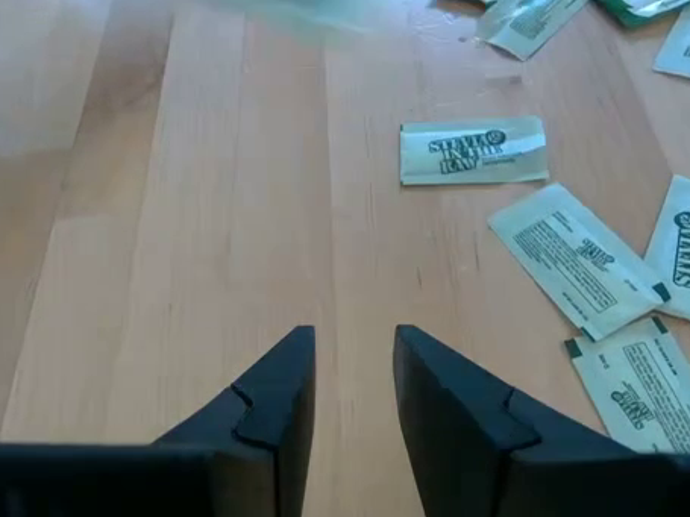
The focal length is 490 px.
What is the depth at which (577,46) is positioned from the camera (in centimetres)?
25.3

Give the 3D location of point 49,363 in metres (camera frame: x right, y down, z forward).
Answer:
(-0.127, 0.045, 0.196)

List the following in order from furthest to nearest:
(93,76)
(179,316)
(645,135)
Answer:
(93,76) → (645,135) → (179,316)

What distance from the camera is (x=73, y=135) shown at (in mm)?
258

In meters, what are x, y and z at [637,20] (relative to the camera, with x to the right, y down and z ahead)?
(0.141, -0.116, 0.254)

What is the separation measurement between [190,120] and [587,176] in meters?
0.192

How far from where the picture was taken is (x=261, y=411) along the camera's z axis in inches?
2.61

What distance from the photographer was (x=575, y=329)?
18.7cm

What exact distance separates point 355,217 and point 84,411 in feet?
0.455

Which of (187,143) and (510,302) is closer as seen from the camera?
(510,302)

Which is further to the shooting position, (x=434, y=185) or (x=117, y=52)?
(x=117, y=52)

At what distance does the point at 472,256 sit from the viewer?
0.205 m

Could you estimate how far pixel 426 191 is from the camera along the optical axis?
0.725 ft

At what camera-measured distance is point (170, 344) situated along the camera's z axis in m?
0.196

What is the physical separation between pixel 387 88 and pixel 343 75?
0.026 meters

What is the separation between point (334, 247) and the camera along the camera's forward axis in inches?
8.33

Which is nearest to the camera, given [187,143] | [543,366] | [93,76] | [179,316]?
[543,366]

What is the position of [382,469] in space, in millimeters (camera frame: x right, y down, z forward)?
(13, 72, 169)

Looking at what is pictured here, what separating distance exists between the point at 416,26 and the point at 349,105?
2.53 inches

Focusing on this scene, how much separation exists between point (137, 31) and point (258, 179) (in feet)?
0.495

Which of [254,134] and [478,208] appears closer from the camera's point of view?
[478,208]

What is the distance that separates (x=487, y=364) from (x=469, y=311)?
0.021 m

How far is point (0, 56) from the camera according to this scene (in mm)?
298
